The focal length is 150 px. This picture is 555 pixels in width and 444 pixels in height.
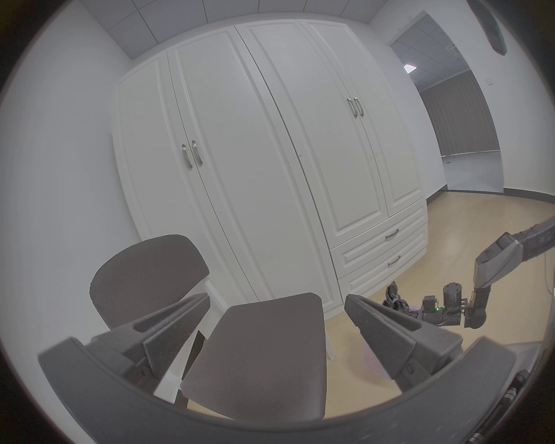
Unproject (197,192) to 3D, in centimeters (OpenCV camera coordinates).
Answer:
(-31.9, -12.2, 55.6)

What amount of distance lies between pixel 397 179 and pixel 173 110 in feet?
3.83

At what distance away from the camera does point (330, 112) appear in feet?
1.88

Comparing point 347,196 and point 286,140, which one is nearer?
point 286,140

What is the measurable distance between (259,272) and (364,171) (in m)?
0.69

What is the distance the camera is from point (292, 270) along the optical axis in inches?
26.39

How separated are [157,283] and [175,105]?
709mm

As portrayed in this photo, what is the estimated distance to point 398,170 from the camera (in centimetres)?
67.1

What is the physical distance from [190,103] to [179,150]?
22.2 cm

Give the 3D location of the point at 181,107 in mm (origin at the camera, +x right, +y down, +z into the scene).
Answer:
(-416, -500, 480)

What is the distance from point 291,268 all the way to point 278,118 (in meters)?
0.65

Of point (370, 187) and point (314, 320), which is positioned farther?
point (370, 187)

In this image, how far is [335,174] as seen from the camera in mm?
625

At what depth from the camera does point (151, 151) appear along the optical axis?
1.619 ft

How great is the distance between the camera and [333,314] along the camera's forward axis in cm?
76.7

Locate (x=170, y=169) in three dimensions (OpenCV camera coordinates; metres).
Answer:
(-0.441, -0.220, 0.523)

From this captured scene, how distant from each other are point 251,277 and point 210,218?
0.31 metres

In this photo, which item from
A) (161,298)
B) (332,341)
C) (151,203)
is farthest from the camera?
(332,341)

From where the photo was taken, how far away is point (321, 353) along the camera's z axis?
10.15 inches

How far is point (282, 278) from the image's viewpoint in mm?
670

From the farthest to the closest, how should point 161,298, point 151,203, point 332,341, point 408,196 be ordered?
point 408,196 → point 332,341 → point 151,203 → point 161,298

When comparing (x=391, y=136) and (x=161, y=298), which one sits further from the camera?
(x=391, y=136)

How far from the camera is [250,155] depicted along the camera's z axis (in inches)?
22.17
